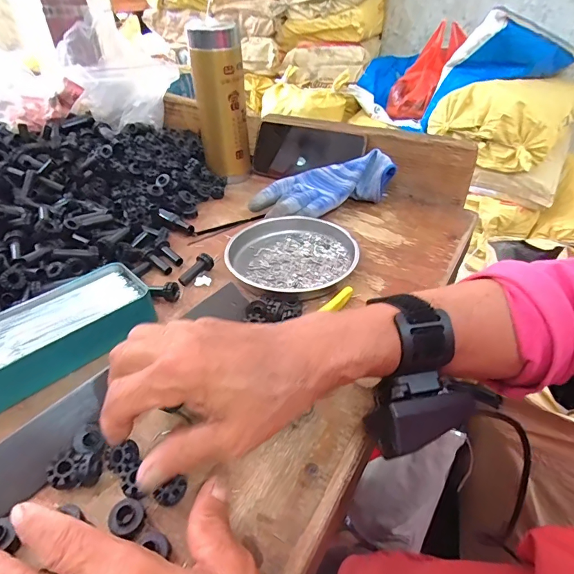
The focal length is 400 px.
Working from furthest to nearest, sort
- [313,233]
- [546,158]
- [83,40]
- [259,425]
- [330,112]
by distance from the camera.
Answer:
[330,112] > [546,158] > [83,40] > [313,233] > [259,425]

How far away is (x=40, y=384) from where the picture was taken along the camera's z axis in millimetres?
299

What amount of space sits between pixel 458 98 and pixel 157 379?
1.513 meters

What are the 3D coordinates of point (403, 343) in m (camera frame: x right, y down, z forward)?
(0.069, 0.033, 0.238)

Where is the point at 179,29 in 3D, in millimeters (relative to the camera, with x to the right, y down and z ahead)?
(-544, -1309, 2045)

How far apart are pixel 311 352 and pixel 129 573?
0.413ft

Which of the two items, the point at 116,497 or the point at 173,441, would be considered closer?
the point at 173,441

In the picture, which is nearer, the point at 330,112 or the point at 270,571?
the point at 270,571

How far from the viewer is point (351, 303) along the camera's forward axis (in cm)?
37.0

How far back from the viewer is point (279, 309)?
33.7 centimetres

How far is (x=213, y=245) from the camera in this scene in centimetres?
45.1

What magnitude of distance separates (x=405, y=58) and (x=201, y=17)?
3.207ft

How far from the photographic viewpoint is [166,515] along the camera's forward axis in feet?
0.764

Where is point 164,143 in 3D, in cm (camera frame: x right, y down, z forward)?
(-17.5, -20.5, 57.4)

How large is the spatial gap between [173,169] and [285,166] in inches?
88.65

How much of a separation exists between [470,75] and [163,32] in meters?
1.559

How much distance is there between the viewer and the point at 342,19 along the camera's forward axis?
1597 mm

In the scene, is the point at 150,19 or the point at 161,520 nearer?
the point at 161,520

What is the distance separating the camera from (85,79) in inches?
22.33

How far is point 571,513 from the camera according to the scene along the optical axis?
0.527 meters

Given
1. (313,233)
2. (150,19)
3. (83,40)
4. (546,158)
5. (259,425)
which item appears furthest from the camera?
(150,19)

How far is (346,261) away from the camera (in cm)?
41.1

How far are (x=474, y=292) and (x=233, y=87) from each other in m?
0.387
